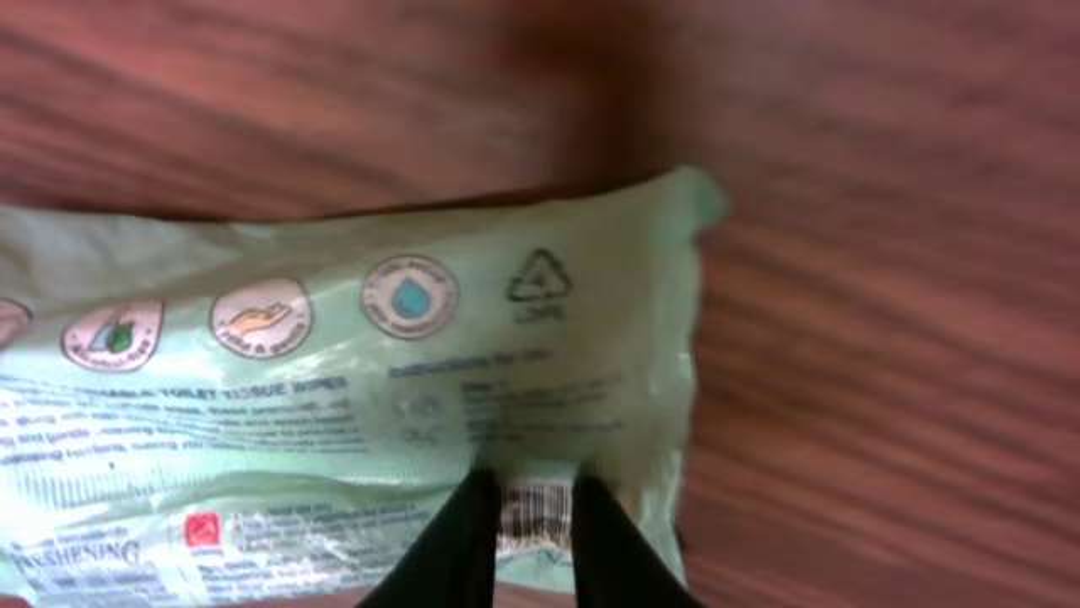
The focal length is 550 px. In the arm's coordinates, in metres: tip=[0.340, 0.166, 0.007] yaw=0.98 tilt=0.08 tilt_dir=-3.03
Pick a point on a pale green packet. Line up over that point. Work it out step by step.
Pale green packet: at (272, 374)
Going straight down, the gripper lands at: (536, 472)
Gap right in the image ≈ -0.045 m
Gap up in the image ≈ 0.022 m
Image right, in the arm's axes = (cos(yaw), sin(yaw)) = (cos(0.98), sin(0.98)) = (0.557, 0.830)
Image up, in the arm's axes = (-sin(yaw), cos(yaw)) = (-0.830, 0.557)
Move = gap right * image right + gap up * image up = -0.045 * (0.557, 0.830) + 0.022 * (-0.830, 0.557) = (-0.043, -0.025) m
New position = tip + move = (0.340, 0.166) + (-0.043, -0.025) = (0.297, 0.141) m
Length of the move = sqrt((-0.043)^2 + (-0.025)^2) = 0.050 m
Lined up before the move (within 0.02 m)? 0.050 >= 0.02, so no
